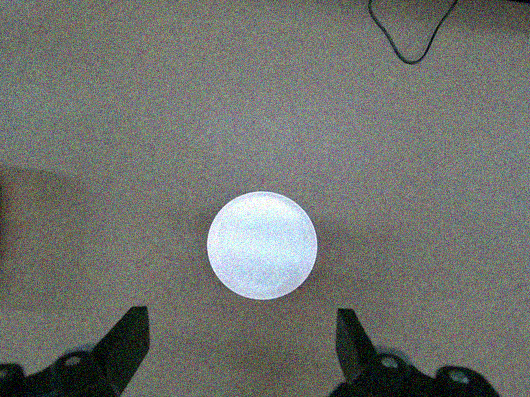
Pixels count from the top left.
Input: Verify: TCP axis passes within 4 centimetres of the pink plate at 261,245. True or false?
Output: False
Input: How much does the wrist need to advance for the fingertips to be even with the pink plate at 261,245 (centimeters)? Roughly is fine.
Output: Roughly 38 centimetres.
